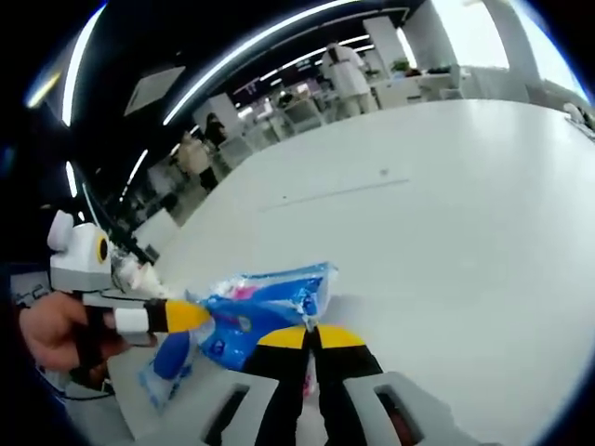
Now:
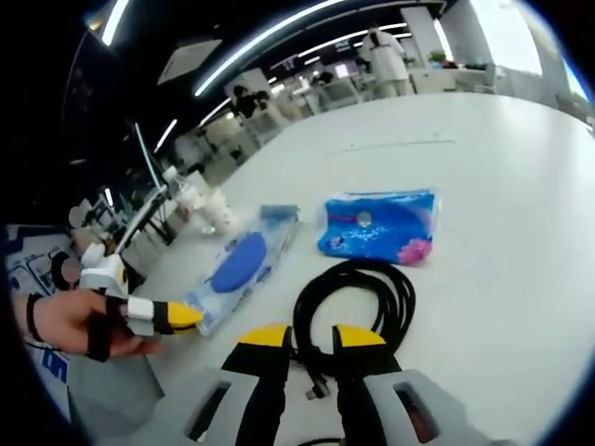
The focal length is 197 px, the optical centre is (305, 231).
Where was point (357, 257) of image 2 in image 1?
hidden
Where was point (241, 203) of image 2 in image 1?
[181, 272]
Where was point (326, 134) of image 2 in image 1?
[269, 177]
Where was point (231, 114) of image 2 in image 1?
[199, 142]
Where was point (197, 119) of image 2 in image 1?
[167, 149]
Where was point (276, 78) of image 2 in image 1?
[240, 103]
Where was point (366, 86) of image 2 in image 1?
[330, 104]
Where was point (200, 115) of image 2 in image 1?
[170, 145]
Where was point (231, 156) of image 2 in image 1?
[201, 186]
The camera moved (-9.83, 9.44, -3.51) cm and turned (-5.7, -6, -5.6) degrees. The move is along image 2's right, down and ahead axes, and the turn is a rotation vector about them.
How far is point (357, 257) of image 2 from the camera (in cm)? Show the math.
Match in image 1: hidden, so can't triangulate
Estimated depth ≈ 19.9 cm
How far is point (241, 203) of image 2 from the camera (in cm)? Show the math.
Match in image 1: (181, 272)
Lens distortion: too large to triangulate
Estimated depth ≈ 45.4 cm
